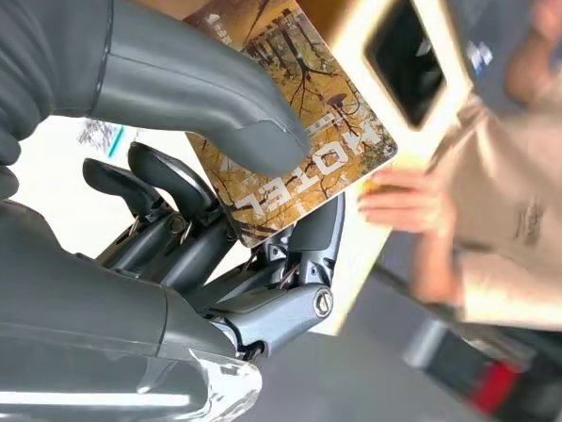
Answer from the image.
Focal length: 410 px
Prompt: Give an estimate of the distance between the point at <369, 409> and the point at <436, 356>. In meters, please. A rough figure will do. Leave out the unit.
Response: 2.88

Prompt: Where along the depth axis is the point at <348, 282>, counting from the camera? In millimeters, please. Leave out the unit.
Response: 588

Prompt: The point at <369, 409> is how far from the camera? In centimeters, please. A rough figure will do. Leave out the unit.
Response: 95

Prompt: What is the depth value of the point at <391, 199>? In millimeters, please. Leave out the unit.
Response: 495

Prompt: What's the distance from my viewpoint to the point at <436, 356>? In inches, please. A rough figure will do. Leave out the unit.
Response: 137

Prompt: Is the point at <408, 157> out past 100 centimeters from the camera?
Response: Nope.

